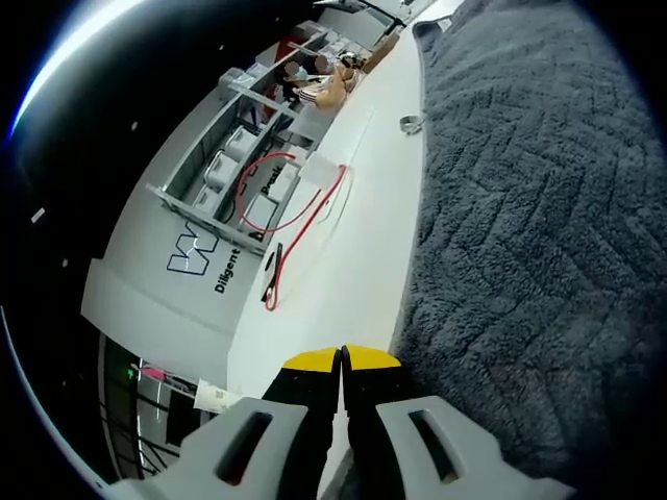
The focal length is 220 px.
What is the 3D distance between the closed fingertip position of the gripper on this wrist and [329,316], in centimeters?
5.0

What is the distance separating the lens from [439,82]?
0.169 metres

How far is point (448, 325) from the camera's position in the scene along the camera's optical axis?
7.6 cm

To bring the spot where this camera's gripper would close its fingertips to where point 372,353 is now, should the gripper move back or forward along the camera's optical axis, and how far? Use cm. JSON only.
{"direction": "back", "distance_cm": 2.9}

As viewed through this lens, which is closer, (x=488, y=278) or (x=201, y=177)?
(x=488, y=278)

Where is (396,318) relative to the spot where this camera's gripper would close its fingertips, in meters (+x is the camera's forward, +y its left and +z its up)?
(-0.018, -0.033, 0.015)

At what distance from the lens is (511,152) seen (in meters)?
0.075

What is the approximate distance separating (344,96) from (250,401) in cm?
148.5

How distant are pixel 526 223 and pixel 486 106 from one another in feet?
0.318

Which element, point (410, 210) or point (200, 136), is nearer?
point (410, 210)

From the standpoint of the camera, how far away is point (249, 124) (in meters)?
2.480

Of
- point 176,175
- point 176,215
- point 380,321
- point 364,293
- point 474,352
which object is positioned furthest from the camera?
point 176,215

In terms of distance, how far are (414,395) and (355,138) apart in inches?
16.66

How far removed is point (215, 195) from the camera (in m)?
1.849

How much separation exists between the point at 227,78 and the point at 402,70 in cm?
271.8

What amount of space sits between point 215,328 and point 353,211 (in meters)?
2.356

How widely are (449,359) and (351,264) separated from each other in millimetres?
121

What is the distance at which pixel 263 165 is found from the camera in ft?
8.386

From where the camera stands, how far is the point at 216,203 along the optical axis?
173.2 cm

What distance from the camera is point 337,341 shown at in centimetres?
14.8

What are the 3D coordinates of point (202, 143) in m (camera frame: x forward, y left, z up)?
(1.783, 1.409, 1.107)

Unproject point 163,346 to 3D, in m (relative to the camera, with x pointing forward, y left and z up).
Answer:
(1.590, 1.829, -1.012)

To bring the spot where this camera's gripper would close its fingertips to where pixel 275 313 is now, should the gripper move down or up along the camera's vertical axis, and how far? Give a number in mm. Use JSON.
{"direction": "down", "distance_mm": 51}

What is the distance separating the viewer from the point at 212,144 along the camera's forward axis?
205.0cm

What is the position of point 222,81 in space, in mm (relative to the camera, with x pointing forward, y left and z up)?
(1838, 1424, 2068)

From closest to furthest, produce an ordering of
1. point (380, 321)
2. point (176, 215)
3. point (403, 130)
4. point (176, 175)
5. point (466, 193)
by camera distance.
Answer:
point (466, 193) < point (380, 321) < point (403, 130) < point (176, 175) < point (176, 215)

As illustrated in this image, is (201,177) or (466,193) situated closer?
(466,193)
